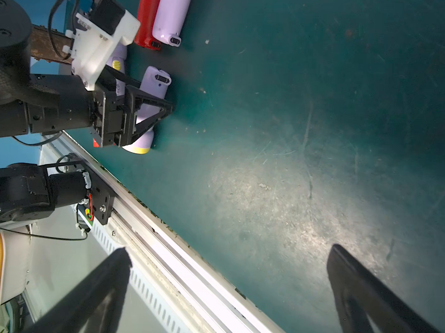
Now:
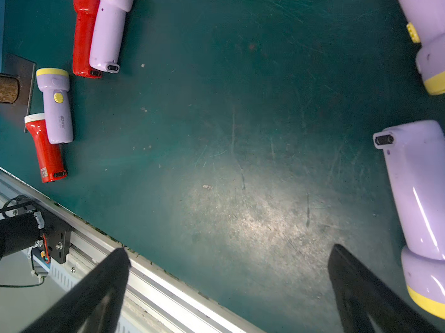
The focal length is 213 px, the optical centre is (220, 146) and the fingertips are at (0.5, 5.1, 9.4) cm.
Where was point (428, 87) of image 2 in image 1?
out of view
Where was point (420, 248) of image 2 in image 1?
out of view
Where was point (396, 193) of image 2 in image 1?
out of view
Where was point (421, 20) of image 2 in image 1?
out of view
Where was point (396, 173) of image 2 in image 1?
out of view
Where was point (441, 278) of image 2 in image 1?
out of view
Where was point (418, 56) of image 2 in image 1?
out of view
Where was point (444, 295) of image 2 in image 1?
out of view
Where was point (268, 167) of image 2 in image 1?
[346, 181]
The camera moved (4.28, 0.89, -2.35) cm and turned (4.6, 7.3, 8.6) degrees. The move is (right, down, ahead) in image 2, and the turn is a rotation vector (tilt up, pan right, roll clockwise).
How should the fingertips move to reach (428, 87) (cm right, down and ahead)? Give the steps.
Match in image 1: out of view, so can't triangulate
Depth ~ 15.0 cm
Right of the camera ~ 14.8 cm
Down from the camera ~ -3.9 cm
Offset = (right, down, depth) - fingertips = (14.8, -3.9, 15.0) - (0.5, 5.1, 9.4) = (14.3, -9.0, 5.6) cm
Between the fingers? no
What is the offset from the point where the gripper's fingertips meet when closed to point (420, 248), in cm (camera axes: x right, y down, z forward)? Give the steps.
Match in image 1: out of view, so can't triangulate
Depth ~ 14.8 cm
Right of the camera ~ 14.0 cm
Down from the camera ~ 6.7 cm
Offset = (right, down, depth) - fingertips = (14.0, 6.7, 14.8) - (0.5, 5.1, 9.4) = (13.5, 1.6, 5.4) cm
Between the fingers? no
